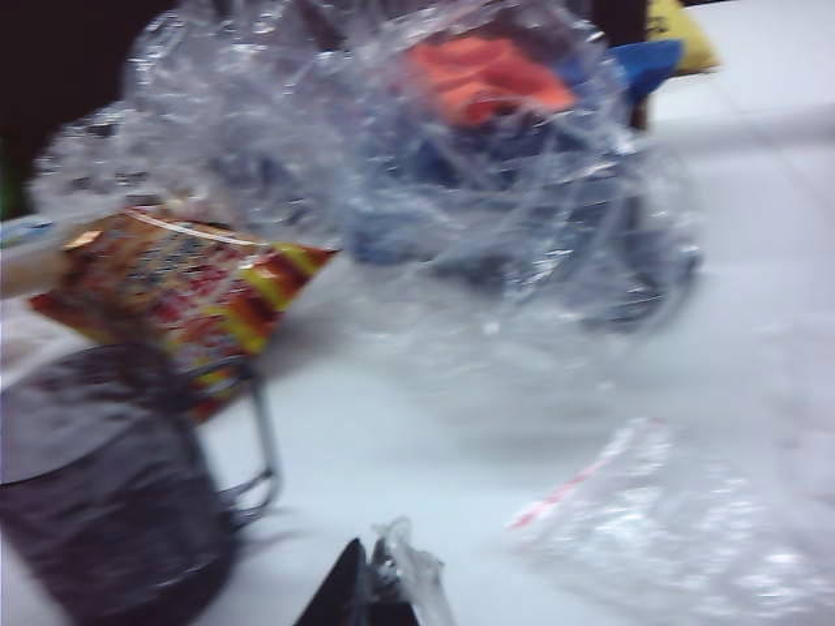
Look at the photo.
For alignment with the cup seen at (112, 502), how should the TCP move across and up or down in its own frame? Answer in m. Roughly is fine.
You'd move 0.10 meters to the left and 0.08 meters down.
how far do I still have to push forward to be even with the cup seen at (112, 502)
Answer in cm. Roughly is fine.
Roughly 7 centimeters.
